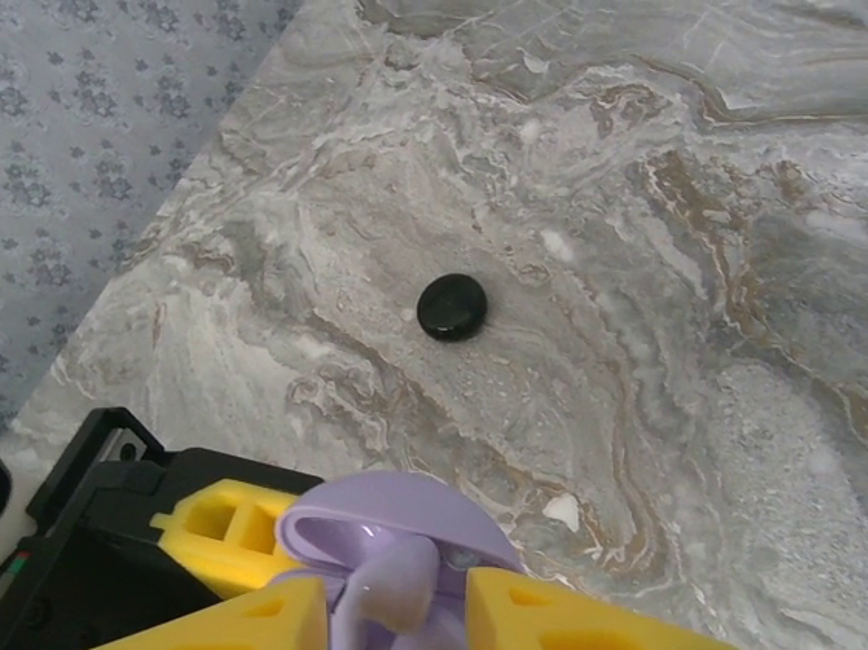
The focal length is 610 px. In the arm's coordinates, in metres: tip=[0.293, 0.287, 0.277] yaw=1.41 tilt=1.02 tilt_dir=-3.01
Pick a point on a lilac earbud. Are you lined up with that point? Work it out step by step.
Lilac earbud: pixel (388, 593)
Going straight down, the gripper lands at: (405, 602)
Error right in the picture ≈ -0.002 m
Error up in the picture ≈ 0.002 m
Picture right, in the arm's axes = (cos(yaw), sin(yaw)) = (cos(1.41), sin(1.41)) = (0.160, 0.987)
Picture up, in the arm's axes = (-sin(yaw), cos(yaw)) = (-0.987, 0.160)
Move = error right × picture right + error up × picture up = -0.002 × (0.160, 0.987) + 0.002 × (-0.987, 0.160) = (-0.002, -0.002) m
Goal = tip + move = (0.293, 0.287) + (-0.002, -0.002) = (0.291, 0.285) m
Length of the move = √((-0.002)² + (-0.002)²) = 0.003 m
Lined up (within 0.02 m)? 0.003 < 0.02, so yes
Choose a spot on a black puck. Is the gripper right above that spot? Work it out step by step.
Black puck: pixel (453, 304)
Going straight down, the gripper lands at: (405, 602)
Error right in the picture ≈ -0.062 m (measured parallel to the ground, though from here the point appears right of the landing spot)
Error up in the picture ≈ 0.221 m
Picture right, in the arm's axes = (cos(yaw), sin(yaw)) = (cos(1.41), sin(1.41)) = (0.160, 0.987)
Picture up, in the arm's axes = (-sin(yaw), cos(yaw)) = (-0.987, 0.160)
Move = error right × picture right + error up × picture up = -0.062 × (0.160, 0.987) + 0.221 × (-0.987, 0.160) = (-0.228, -0.026) m
Goal = tip + move = (0.293, 0.287) + (-0.228, -0.026) = (0.065, 0.261) m
Length of the move = √((-0.228)² + (-0.026)²) = 0.229 m
Lined up (within 0.02 m)? 0.229 ≥ 0.02, so no
